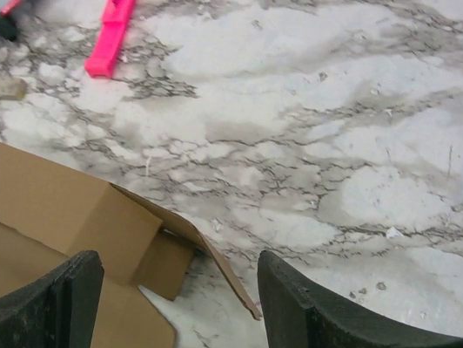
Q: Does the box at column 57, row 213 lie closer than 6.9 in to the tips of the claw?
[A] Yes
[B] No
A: [A] Yes
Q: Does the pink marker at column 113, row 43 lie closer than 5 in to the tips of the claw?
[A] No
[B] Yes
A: [A] No
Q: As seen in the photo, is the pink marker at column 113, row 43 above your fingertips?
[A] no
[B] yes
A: [B] yes
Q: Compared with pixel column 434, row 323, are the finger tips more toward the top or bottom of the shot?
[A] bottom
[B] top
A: [B] top
